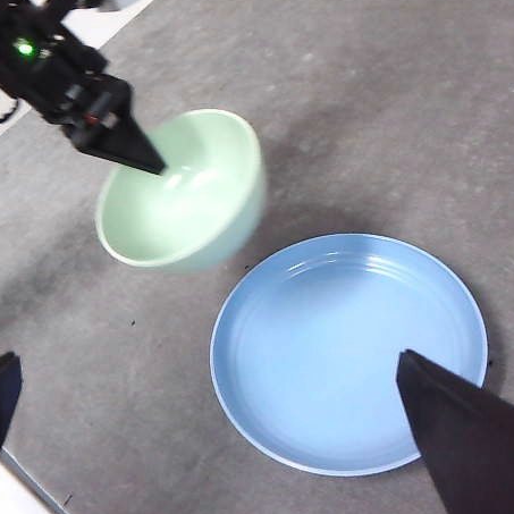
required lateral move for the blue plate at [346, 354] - Right.
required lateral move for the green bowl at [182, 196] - Left.
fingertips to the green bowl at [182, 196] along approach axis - 33.7 centimetres.
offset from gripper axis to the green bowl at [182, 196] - Left by 2.4 centimetres and down by 5.3 centimetres.
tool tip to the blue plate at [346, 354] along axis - 23.3 centimetres.
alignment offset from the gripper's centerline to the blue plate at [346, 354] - Right by 10.6 centimetres and down by 15.0 centimetres.
